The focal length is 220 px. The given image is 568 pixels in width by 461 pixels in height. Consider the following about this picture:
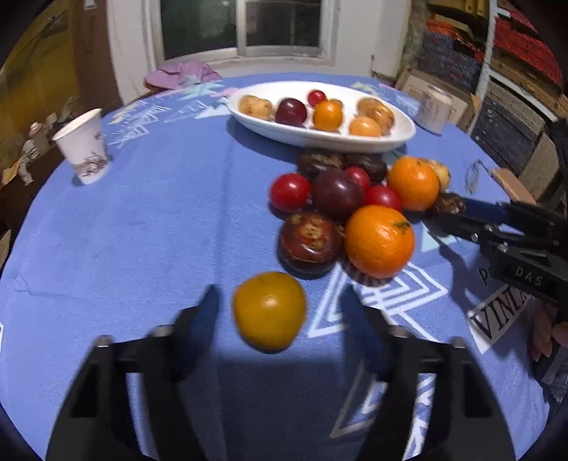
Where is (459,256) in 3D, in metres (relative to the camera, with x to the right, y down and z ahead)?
(0.153, 0.020, 0.140)

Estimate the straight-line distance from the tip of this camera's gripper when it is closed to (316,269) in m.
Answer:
0.026

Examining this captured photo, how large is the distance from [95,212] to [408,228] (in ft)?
0.884

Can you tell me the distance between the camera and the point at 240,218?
0.160 metres

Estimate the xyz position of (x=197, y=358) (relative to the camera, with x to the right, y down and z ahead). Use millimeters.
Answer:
(-44, 67, 97)

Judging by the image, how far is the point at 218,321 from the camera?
4.40 inches

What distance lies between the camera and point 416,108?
1.289 ft

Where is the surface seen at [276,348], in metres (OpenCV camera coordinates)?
(-0.002, 0.053, 0.092)

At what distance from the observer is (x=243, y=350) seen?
102 mm

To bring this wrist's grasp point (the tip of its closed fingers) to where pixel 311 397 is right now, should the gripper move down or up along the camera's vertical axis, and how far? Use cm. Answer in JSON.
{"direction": "down", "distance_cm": 4.8}

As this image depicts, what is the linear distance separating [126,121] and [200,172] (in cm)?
32.2

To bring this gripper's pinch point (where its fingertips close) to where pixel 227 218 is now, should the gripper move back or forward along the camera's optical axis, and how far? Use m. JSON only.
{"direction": "forward", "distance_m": 0.030}

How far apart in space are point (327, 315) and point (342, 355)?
2.5cm

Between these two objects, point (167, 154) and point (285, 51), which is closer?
point (167, 154)

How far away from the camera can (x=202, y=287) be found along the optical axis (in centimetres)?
12.4

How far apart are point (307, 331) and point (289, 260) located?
4.2 cm

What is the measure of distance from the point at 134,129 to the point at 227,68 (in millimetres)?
1094

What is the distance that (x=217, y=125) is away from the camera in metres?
0.267

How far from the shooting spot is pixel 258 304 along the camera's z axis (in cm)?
8.9

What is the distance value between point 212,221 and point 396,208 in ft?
0.451

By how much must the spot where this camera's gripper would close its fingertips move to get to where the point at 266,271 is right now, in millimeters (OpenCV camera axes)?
(-9, -12, 3)

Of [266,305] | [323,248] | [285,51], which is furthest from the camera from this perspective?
[285,51]

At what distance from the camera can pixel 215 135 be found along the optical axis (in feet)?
0.808

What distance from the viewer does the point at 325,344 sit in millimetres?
106

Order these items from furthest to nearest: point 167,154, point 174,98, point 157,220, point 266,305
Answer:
1. point 174,98
2. point 167,154
3. point 157,220
4. point 266,305

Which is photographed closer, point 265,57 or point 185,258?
point 185,258

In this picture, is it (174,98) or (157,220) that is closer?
(157,220)
